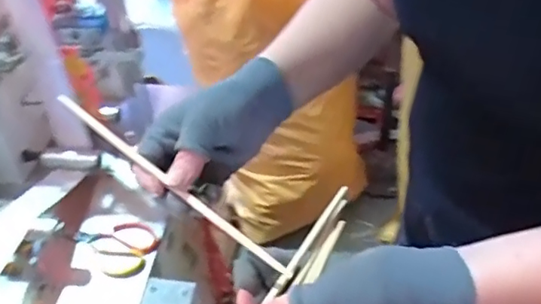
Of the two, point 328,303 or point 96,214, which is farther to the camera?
point 96,214

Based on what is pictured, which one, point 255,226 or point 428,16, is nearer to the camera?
point 428,16

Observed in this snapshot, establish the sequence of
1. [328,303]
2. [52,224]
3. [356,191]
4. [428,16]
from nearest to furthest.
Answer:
[328,303]
[428,16]
[52,224]
[356,191]

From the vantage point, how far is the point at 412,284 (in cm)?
37.0

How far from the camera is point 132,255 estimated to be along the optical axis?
906 millimetres

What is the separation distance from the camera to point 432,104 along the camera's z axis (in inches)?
18.71

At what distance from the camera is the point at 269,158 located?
1608 mm

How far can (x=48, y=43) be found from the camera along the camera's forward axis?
884mm

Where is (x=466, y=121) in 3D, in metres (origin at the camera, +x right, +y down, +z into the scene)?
(0.155, -0.024, 0.450)

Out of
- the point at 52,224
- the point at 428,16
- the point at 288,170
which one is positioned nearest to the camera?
the point at 428,16

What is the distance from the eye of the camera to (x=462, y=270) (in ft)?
1.236

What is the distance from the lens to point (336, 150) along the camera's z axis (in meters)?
1.558

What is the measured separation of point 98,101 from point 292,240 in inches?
33.24

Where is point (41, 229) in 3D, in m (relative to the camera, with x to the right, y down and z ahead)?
(-0.336, 0.114, 0.835)

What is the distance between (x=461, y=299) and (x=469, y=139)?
15.0 centimetres

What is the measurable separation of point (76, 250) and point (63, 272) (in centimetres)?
3.7

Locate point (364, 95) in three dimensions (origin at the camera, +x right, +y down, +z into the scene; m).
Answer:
(0.360, -0.216, 2.185)

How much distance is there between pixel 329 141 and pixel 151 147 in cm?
110.6

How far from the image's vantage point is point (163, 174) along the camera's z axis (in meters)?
0.430

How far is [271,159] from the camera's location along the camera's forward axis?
1.605m

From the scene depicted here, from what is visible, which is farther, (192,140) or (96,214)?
(96,214)

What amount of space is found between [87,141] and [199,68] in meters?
0.567

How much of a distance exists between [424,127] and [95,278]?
1.976ft
